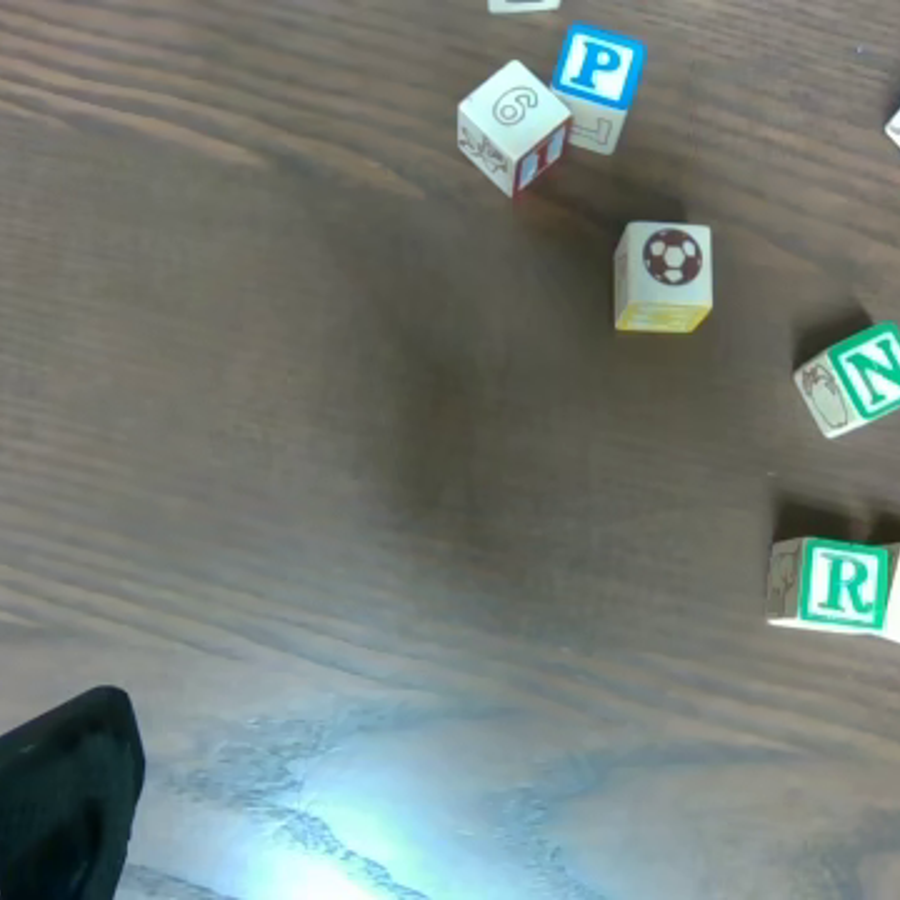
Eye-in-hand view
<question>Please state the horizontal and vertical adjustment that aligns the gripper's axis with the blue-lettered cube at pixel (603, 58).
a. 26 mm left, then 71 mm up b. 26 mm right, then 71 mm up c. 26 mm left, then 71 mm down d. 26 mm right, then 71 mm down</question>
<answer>b</answer>
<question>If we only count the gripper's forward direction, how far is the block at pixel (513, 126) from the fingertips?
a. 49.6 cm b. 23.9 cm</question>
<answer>b</answer>
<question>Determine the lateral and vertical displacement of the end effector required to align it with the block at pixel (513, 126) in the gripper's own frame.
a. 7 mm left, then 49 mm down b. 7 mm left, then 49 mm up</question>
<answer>b</answer>
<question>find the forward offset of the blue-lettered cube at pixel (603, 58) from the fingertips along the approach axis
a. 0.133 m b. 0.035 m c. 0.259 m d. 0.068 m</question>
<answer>c</answer>
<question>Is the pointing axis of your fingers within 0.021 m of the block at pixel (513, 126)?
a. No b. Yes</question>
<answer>a</answer>
